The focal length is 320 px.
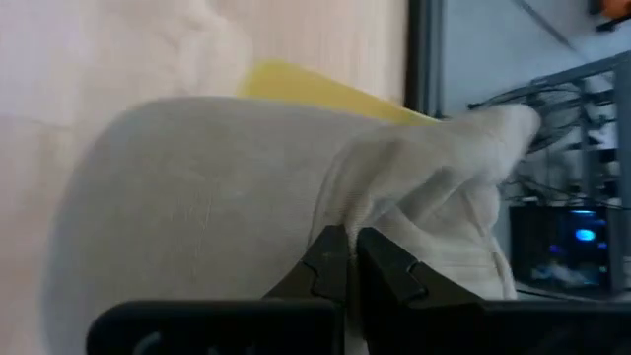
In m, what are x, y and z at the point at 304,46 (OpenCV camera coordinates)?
(-0.011, -0.108, 0.263)

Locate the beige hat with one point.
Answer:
(198, 198)

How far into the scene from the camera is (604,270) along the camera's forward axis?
1.534 m

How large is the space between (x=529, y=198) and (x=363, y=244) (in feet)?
7.420

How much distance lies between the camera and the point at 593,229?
158.5 cm

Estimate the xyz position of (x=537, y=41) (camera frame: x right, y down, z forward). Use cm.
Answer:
(156.6, -96.6, 224.6)

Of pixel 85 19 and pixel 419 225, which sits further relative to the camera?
pixel 85 19

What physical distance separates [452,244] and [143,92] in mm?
196

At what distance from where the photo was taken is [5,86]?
0.164 meters

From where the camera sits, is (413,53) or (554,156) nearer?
(413,53)

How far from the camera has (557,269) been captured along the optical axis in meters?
1.693

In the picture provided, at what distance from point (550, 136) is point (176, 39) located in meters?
1.729

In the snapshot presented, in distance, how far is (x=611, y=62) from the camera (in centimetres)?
175.0

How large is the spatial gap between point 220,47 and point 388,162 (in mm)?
159

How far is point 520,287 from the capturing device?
183.9 centimetres

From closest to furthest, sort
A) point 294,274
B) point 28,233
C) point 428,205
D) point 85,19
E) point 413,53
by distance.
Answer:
point 294,274 → point 428,205 → point 28,233 → point 85,19 → point 413,53

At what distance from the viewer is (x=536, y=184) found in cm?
201.7

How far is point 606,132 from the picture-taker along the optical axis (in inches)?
74.50
